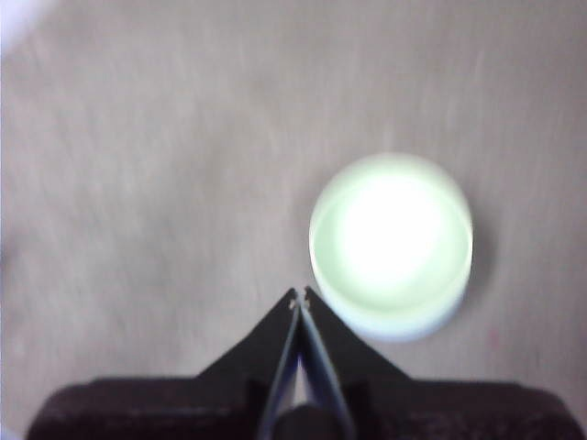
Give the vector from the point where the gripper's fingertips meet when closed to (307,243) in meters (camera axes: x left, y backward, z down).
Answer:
(-0.008, -0.335, 0.002)

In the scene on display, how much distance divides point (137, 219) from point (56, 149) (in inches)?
8.62

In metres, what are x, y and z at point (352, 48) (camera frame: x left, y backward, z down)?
(-0.079, -0.631, -0.260)

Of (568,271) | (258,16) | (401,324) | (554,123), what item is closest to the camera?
(401,324)

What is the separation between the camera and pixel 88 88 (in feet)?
2.291

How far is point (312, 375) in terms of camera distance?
10.4cm

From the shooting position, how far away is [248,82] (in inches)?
24.99

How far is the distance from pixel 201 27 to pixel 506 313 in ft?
2.154

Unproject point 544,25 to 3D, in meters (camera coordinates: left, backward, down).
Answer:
(-0.342, -0.582, -0.273)

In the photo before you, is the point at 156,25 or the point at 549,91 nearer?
the point at 549,91

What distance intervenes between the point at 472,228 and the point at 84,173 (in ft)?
1.699

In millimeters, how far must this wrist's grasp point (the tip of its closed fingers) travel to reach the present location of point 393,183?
282

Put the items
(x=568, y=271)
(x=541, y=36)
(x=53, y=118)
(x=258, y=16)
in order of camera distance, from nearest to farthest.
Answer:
1. (x=568, y=271)
2. (x=541, y=36)
3. (x=53, y=118)
4. (x=258, y=16)

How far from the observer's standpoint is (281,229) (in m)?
0.484

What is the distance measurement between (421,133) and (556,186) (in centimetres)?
16.1

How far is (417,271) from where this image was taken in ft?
1.316

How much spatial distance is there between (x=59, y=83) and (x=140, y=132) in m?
0.231

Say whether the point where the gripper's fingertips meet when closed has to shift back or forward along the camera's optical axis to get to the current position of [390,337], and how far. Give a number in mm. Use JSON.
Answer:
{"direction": "forward", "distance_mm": 261}

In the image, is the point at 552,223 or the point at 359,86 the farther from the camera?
the point at 359,86

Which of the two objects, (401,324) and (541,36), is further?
(541,36)

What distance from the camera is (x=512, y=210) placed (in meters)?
0.443

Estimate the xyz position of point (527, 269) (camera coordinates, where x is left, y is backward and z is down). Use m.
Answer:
(-0.222, -0.407, 0.050)

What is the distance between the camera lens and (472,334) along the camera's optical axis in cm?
38.5

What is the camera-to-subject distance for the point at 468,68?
56.6 cm

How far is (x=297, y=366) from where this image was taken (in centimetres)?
12.2

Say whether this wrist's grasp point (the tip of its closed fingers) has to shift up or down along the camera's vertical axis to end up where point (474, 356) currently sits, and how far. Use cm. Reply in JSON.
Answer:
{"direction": "down", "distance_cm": 9.8}

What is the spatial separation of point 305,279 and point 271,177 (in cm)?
15.1
